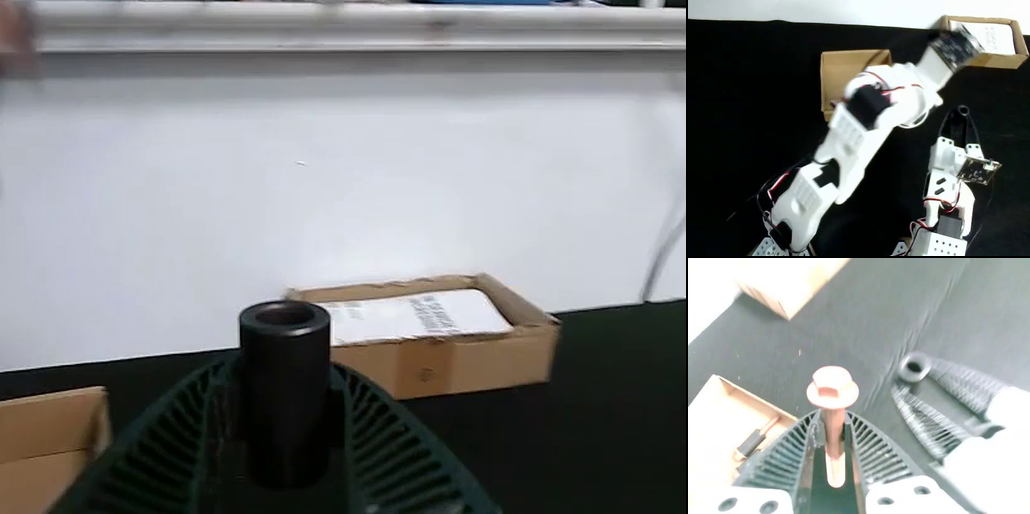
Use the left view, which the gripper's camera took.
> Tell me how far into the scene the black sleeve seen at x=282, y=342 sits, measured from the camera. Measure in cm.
11.5 cm.
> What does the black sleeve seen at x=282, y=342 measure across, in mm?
19 mm.
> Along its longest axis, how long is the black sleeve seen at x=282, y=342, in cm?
4.1 cm.
